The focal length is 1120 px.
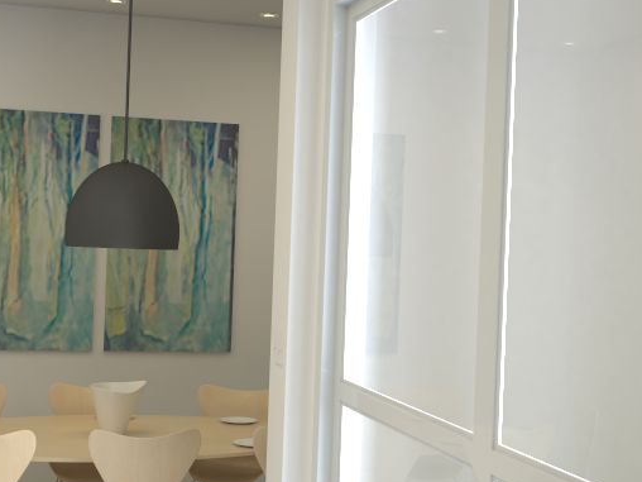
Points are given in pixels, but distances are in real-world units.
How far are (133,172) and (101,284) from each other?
5.32 feet

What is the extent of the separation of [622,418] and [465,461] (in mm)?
777

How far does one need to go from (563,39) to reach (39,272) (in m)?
5.05

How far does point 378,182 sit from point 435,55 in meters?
0.60

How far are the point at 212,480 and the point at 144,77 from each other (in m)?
2.64

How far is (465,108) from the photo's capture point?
10.2 feet

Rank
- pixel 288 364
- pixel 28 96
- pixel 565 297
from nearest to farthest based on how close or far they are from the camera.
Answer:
pixel 565 297, pixel 288 364, pixel 28 96

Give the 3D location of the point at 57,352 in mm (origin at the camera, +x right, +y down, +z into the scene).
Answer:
(-1672, 706, 7080)

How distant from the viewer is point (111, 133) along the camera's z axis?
714cm

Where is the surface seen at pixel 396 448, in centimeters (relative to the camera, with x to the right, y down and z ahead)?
(24, 66, 354)

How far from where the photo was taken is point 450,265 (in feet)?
10.4

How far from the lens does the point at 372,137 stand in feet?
12.7

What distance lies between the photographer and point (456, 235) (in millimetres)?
3141

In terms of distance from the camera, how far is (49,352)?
707 cm

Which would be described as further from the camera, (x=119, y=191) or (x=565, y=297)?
(x=119, y=191)

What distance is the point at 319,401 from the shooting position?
4152mm

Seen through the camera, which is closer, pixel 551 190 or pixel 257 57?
pixel 551 190

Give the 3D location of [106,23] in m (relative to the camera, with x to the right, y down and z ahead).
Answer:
(-1.37, -1.39, 7.15)

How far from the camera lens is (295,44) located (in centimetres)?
431

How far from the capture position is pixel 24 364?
702 cm

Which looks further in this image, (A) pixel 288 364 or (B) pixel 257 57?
(B) pixel 257 57

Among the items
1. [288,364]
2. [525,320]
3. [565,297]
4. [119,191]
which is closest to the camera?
[565,297]

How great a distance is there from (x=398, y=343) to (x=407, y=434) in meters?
0.29
